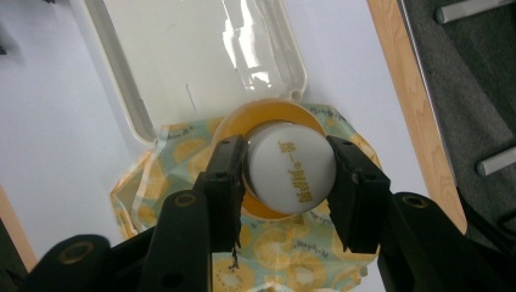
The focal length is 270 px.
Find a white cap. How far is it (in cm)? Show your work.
Position in the image: (291, 170)
Opposite edges: (246, 168), (335, 168)
Span in pixels = 335 - 246 = 89 px
True span ~ 3.1 cm
Distance from the camera = focal length * true span / span in pixels = 270 * 3.1 / 89 = 9.4 cm
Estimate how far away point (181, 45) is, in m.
0.312
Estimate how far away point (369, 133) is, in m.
0.377
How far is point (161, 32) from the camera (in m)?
0.306
